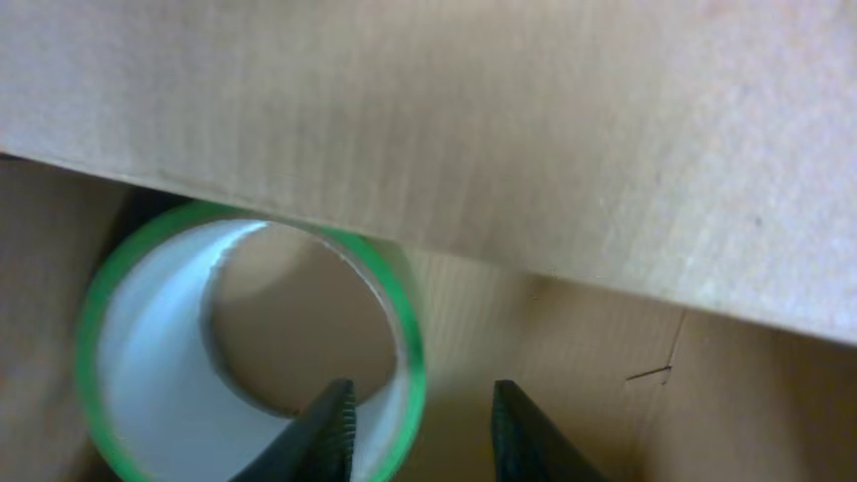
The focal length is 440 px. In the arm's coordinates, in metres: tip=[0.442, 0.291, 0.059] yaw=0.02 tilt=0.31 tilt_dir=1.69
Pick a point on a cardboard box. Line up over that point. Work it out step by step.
Cardboard box: pixel (691, 395)
Where the gripper would land: (430, 314)
Offset right in the picture ~ 0.090 m
Offset up in the picture ~ -0.023 m
Picture right, in the arm's axes = (cos(yaw), sin(yaw)) = (cos(0.02), sin(0.02)) = (1.000, 0.020)
Picture up, in the arm's axes = (-sin(yaw), cos(yaw)) = (-0.020, 1.000)
Move = offset right * picture right + offset up * picture up = 0.090 * (1.000, 0.020) + (-0.023) * (-0.020, 1.000) = (0.090, -0.021) m
Target = tip + move = (0.442, 0.291) + (0.090, -0.021) = (0.532, 0.270) m
Distance to move = sqrt(0.090**2 + (-0.021)**2) = 0.092 m
Lined up before the move (within 0.02 m)? 0.092 >= 0.02, so no
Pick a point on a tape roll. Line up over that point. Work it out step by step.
Tape roll: pixel (177, 427)
Where the gripper would land: (430, 314)
Offset right in the picture ~ -0.077 m
Offset up in the picture ~ -0.028 m
Picture right, in the arm's axes = (cos(yaw), sin(yaw)) = (cos(0.02), sin(0.02)) = (1.000, 0.020)
Picture up, in the arm's axes = (-sin(yaw), cos(yaw)) = (-0.020, 1.000)
Move = offset right * picture right + offset up * picture up = -0.077 * (1.000, 0.020) + (-0.028) * (-0.020, 1.000) = (-0.076, -0.030) m
Target = tip + move = (0.442, 0.291) + (-0.076, -0.030) = (0.366, 0.261) m
Distance to move = sqrt((-0.076)**2 + (-0.030)**2) = 0.082 m
Lined up before the move (within 0.02 m)? 0.082 >= 0.02, so no
